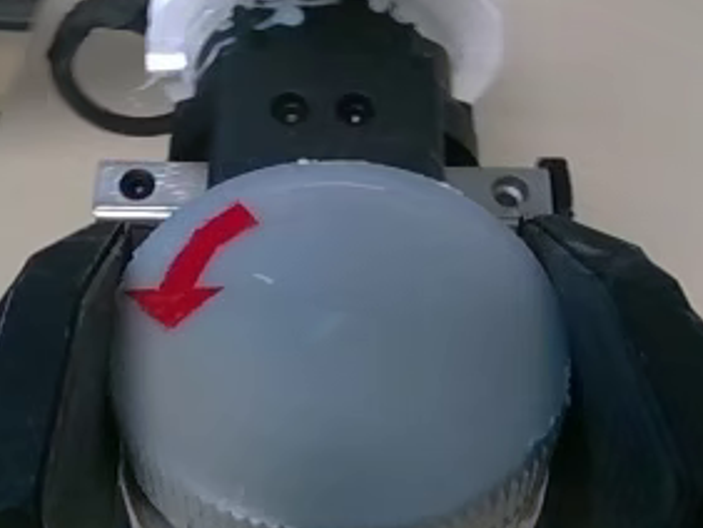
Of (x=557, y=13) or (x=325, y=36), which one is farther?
(x=557, y=13)

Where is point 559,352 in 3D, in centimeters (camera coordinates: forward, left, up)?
(11.0, -2.2, -0.9)

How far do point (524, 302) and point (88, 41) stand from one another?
0.388 metres

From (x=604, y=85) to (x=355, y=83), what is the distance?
33.8 centimetres

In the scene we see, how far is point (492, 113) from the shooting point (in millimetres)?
461

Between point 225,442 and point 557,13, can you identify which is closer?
point 225,442

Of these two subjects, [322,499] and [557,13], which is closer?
[322,499]

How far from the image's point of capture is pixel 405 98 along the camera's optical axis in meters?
0.170

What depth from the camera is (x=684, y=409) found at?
0.094m

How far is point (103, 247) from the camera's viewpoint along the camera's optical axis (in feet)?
0.374

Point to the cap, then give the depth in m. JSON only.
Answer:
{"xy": [337, 344], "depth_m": 0.108}

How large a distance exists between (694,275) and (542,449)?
0.319m

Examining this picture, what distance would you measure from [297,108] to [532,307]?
0.073 m

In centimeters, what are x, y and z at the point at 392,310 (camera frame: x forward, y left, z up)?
(11.1, -0.4, -0.5)

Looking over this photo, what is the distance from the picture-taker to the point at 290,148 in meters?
0.163

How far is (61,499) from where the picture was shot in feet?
0.280

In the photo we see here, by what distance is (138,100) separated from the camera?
43.3cm

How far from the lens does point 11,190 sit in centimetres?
39.0
